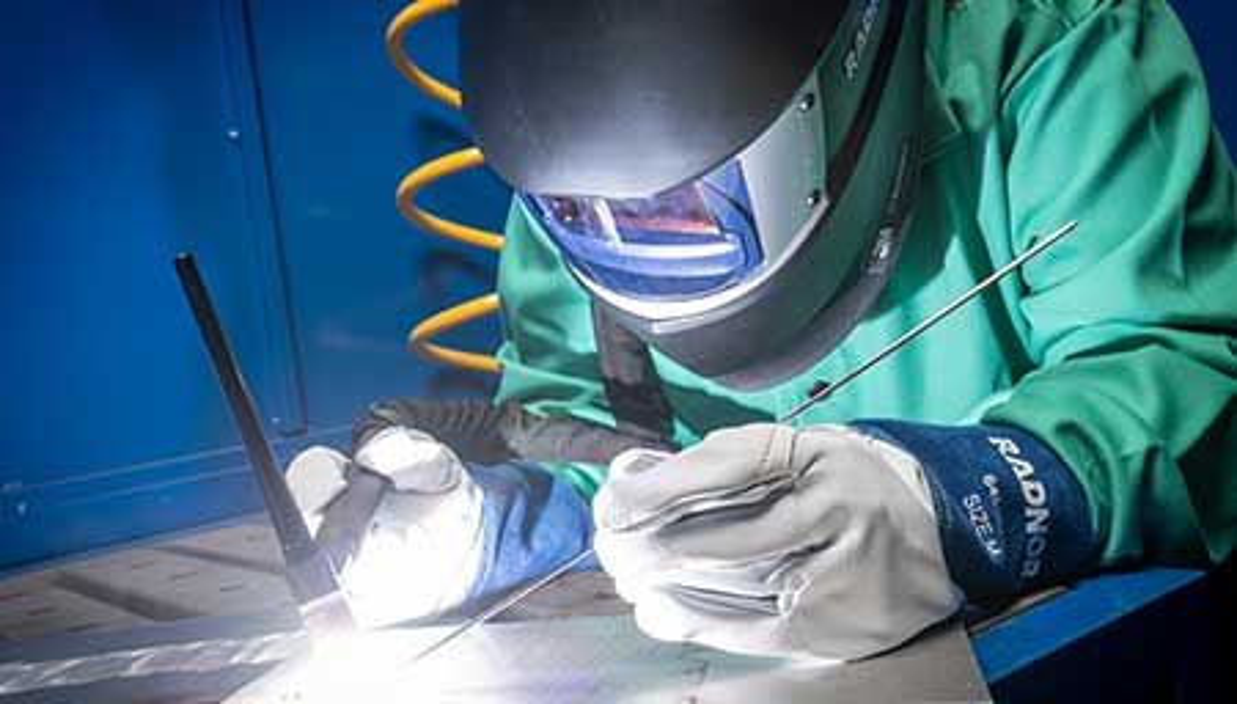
180 cm: is the helmet viewing lens seen at (658,237) farther than that from the camera?
No.
I need to know which of pixel (1191,292) and the welding glove seen at (815,534) is farther from the camera.
Pixel (1191,292) is further away.
What depth would a depth sensor at the camera report for the metal filler wire seen at (784,419)?
It's 94 cm away.
How long would a straight line from the helmet viewing lens seen at (658,237) to the glove cuff seen at (999,507) be?
Around 26 cm.
Taking pixel (647,518) as the reference, how far behind it is pixel (1230,446) in depth?
Depth difference is 13 cm.
is the glove cuff seen at (999,507) closer than 54 cm to the camera
No.
